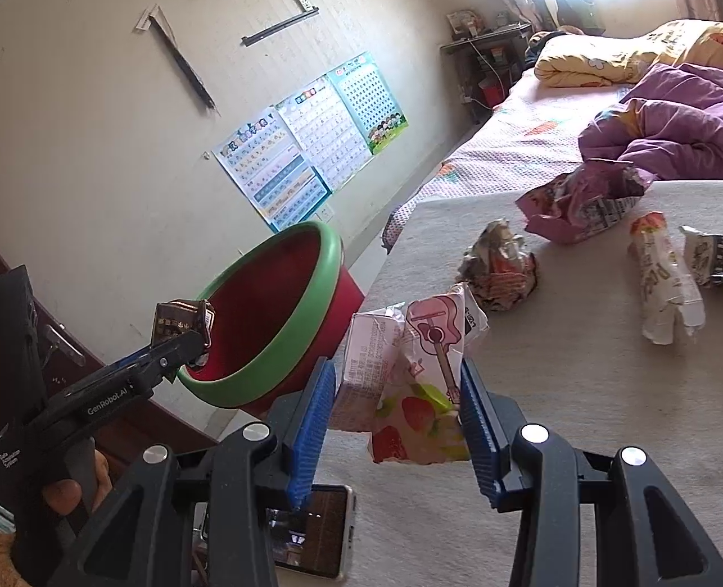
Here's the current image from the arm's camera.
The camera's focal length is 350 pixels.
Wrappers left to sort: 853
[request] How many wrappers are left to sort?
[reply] There are 853 wrappers left to sort.
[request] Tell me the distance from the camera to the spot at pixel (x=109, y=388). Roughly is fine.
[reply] 14 cm.
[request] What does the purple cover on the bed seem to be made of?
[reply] Soft fabric
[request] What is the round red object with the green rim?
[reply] It is a bin or bucket.
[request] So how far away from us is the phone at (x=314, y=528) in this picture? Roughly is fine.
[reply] 21 cm.
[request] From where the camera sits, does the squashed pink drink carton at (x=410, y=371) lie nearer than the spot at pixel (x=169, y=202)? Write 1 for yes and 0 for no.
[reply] 1
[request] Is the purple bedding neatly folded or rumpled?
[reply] The purple bedding is rumpled.
